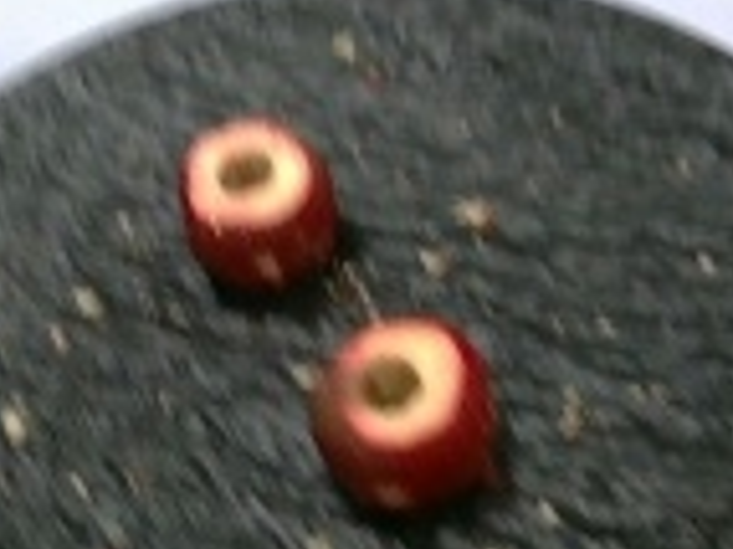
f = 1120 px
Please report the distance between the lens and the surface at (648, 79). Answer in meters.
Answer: The camera is separated from the surface at (648, 79) by 0.216 m.
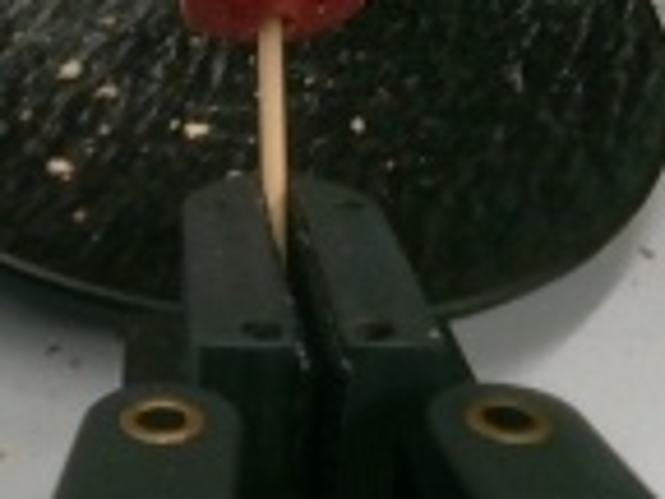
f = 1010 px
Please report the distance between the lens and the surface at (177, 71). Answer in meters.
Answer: The camera is separated from the surface at (177, 71) by 0.213 m.
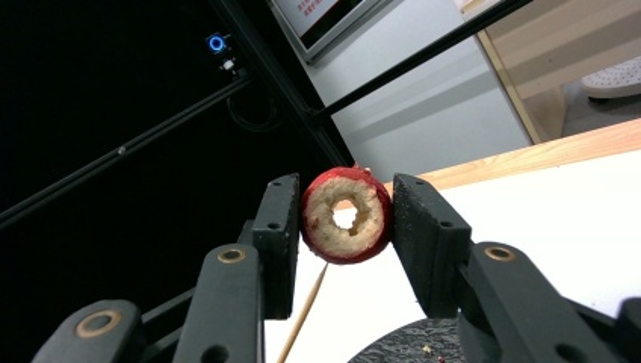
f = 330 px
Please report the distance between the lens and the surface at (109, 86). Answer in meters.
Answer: The camera is separated from the surface at (109, 86) by 1.160 m.
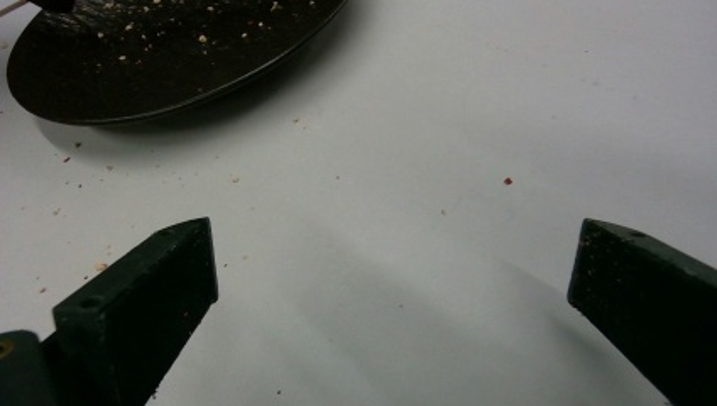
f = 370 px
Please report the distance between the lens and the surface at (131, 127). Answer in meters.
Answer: The camera is separated from the surface at (131, 127) by 0.190 m.
